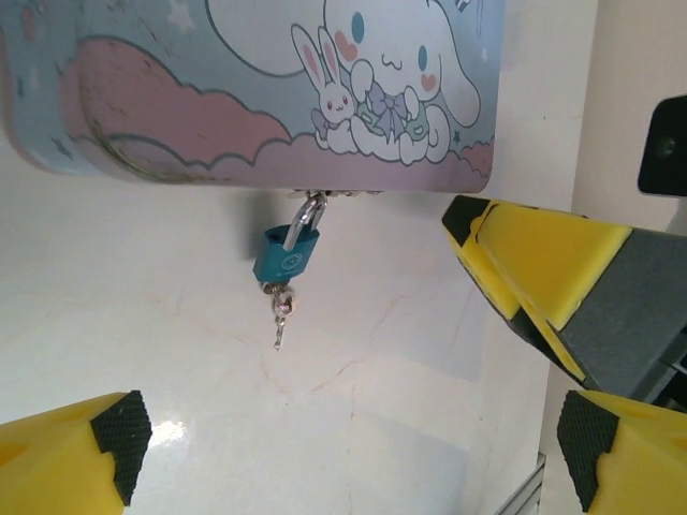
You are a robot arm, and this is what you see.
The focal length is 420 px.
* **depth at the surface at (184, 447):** 177 mm
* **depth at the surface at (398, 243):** 279 mm
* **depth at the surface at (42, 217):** 132 mm
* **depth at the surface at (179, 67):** 83 mm
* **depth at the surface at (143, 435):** 94 mm
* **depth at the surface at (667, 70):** 555 mm
